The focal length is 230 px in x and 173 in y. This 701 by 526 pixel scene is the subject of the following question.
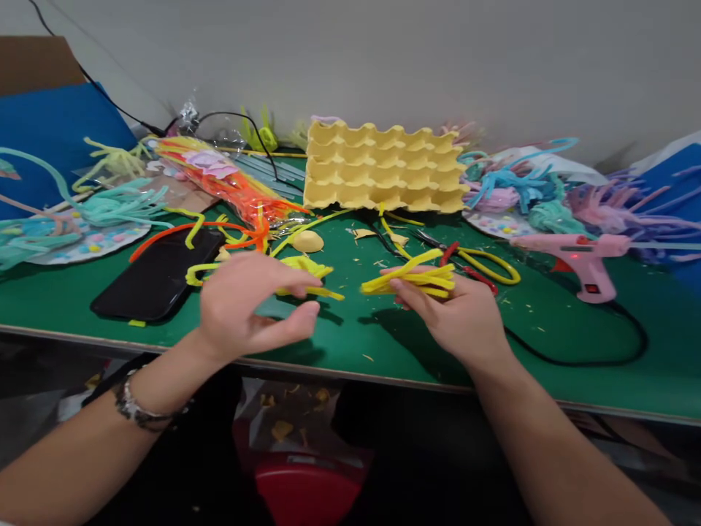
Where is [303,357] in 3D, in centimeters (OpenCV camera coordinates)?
(-4.5, 11.7, 21.3)

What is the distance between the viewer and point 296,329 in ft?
0.418

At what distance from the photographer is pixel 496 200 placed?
0.414m

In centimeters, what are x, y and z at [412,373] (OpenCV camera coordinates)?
(5.4, 13.5, 22.6)

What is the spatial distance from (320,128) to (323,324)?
0.422 metres

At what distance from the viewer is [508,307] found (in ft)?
0.981

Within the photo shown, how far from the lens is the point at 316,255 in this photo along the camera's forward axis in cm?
31.3

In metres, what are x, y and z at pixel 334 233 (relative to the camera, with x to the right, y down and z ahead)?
(-0.027, -0.059, 0.350)

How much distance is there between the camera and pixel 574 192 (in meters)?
0.453

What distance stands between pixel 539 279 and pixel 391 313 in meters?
0.231

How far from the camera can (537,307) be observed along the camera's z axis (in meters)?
0.322

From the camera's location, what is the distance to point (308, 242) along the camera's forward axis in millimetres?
311

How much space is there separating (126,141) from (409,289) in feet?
1.938

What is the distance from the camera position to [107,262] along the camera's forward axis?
235 millimetres

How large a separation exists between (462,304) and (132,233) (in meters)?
0.395

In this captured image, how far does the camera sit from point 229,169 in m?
0.325

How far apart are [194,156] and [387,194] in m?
0.322
